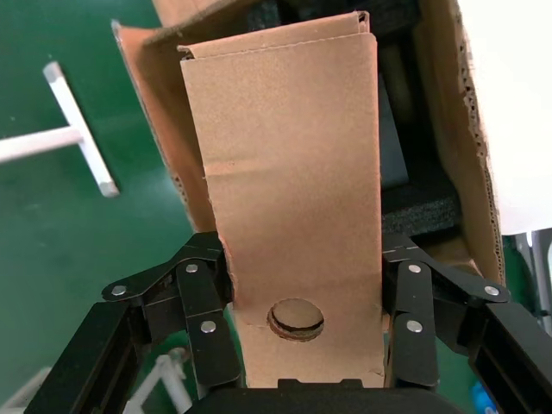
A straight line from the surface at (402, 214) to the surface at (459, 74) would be 8.4 in long.
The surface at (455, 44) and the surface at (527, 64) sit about 8.8 in from each other.
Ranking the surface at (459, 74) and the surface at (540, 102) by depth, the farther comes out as the surface at (540, 102).
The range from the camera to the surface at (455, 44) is 12.0 in.
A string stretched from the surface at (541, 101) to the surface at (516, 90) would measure 1.3 in.
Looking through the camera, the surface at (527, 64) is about 18.0 in away.
